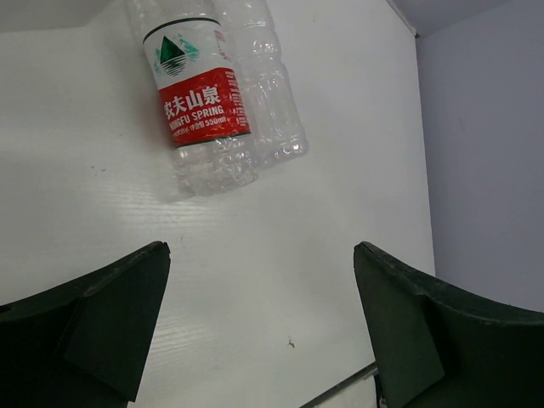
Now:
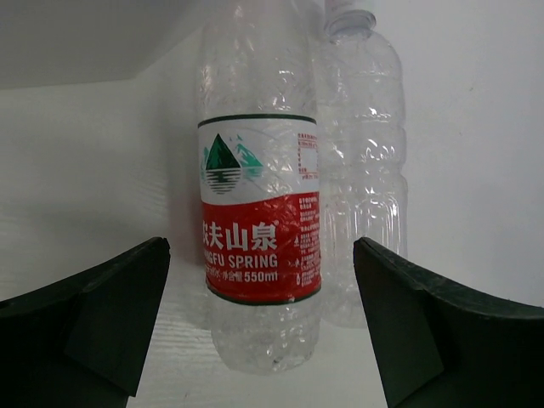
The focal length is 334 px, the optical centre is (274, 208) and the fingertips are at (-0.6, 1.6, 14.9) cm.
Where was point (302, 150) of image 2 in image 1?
[219, 41]
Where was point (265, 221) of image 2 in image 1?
[209, 85]
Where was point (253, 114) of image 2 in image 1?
[184, 18]
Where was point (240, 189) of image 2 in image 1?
[188, 67]
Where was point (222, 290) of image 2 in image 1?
[192, 138]
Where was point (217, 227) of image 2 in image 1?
[179, 98]
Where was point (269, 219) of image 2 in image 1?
[211, 84]
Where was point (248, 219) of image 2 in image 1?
[198, 86]
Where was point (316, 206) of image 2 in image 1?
[235, 78]
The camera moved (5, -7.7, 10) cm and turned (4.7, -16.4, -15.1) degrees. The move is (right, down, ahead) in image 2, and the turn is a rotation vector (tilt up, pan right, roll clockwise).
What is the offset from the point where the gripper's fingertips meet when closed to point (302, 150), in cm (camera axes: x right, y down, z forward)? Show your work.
In image 1: (219, 41)
Lens distortion: small
With the camera's turn undone = (219, 41) rotated by (-4.7, 16.4, 15.1) degrees = (355, 76)
Disparity in y = 76 − 150 = -74 px
Pixels from centre = 76 − 208 = -132 px
Depth = (focal length × move down − pixels from centre × move ahead) / disparity = (334 × (-7.7) − (-132) × 10) / (-74) = (-2571.8 − (-1320)) / (-74) = -1251.8 / (-74) = 16.9 cm
Right of the camera = (x − centre x) × depth / focal length = (302 − 274) × 16.9 / 334 = 1.4 cm
Down from the camera = (y − centre y) × depth / focal length = (150 − 208) × 16.9 / 334 = -2.9 cm
From the fingertips = (right, down, depth) − fingertips = (1.4, -2.9, 16.9) − (-0.6, 1.6, 14.9) = (2.0, -4.5, 2.0) cm
Would the fingertips close on that exact spot? no
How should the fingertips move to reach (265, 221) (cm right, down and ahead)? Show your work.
In image 1: (209, 85)
Lens distortion: small
With the camera's turn undone = (209, 85) rotated by (-4.7, 16.4, 15.1) degrees = (335, 115)
Disparity in y = 115 − 221 = -106 px
Pixels from centre = 115 − 208 = -93 px
Depth = (focal length × move down − pixels from centre × move ahead) / disparity = (334 × (-7.7) − (-93) × 10) / (-106) = (-2571.8 − (-930)) / (-106) = -1641.8 / (-106) = 15.5 cm
Right of the camera = (x − centre x) × depth / focal length = (265 − 274) × 15.5 / 334 = -0.4 cm
Down from the camera = (y − centre y) × depth / focal length = (221 − 208) × 15.5 / 334 = 0.6 cm
From the fingertips = (right, down, depth) − fingertips = (-0.4, 0.6, 15.5) − (-0.6, 1.6, 14.9) = (0.2, -1.0, 0.6) cm
Would the fingertips close on that exact spot? maybe
